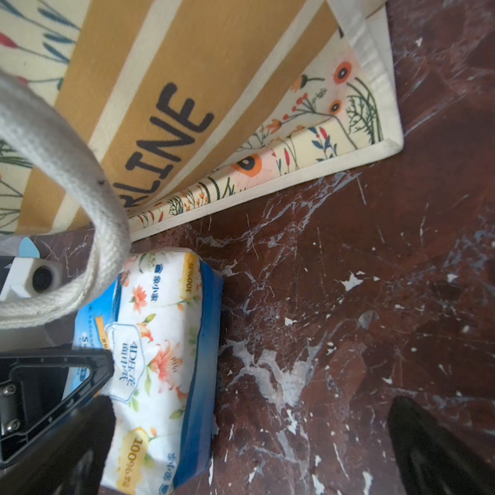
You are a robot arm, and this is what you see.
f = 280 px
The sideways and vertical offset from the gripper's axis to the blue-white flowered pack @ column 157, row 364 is 5.5 centimetres left and 4.3 centimetres down.
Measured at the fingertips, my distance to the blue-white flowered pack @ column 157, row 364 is 9.0 centimetres.
